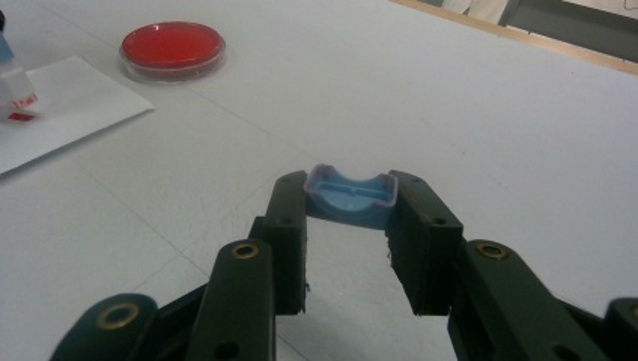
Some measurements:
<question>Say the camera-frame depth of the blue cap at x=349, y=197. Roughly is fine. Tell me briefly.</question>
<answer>Estimated at 8 cm.</answer>
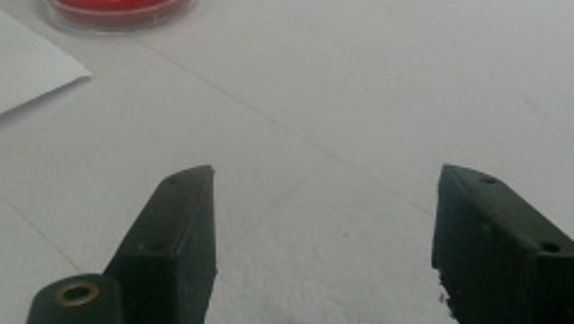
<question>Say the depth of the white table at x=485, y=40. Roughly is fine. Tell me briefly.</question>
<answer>Estimated at 25 cm.</answer>
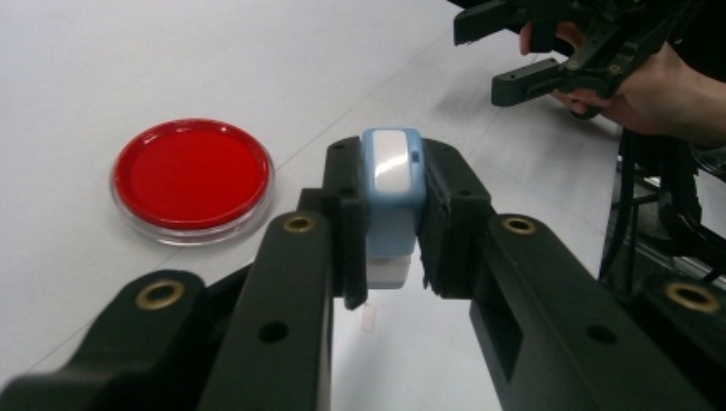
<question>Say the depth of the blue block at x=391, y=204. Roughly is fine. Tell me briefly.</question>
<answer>Estimated at 10 cm.</answer>
